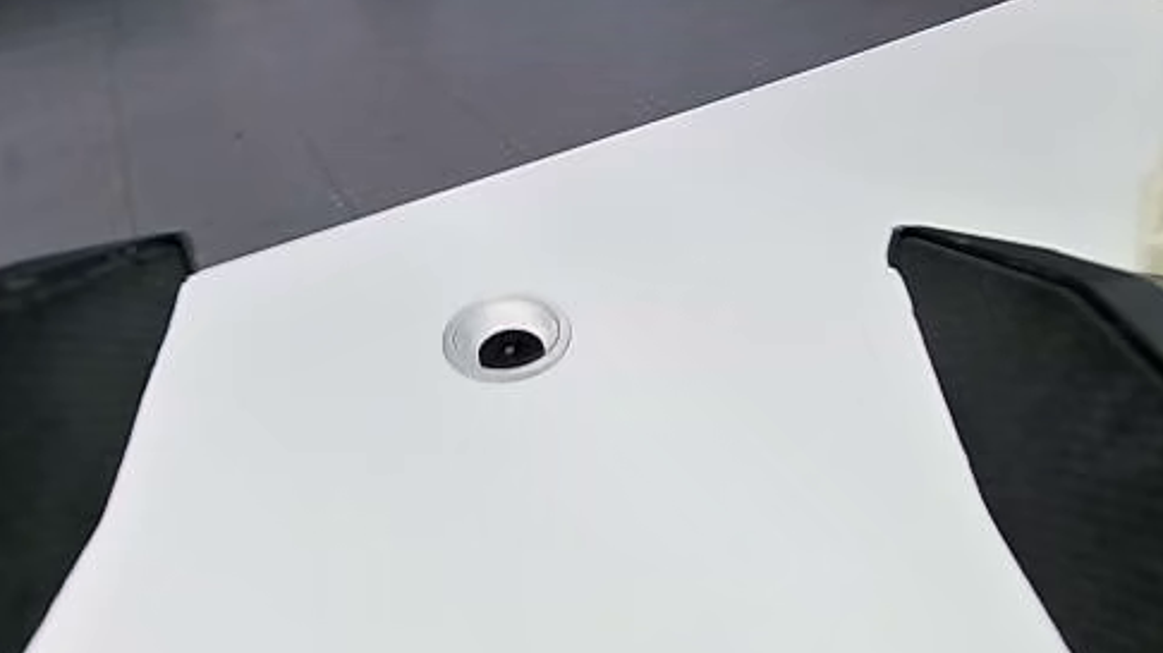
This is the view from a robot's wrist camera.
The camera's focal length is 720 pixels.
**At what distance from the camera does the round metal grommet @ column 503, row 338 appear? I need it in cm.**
36.4 cm

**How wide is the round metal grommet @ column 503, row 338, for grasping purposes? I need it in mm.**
64 mm

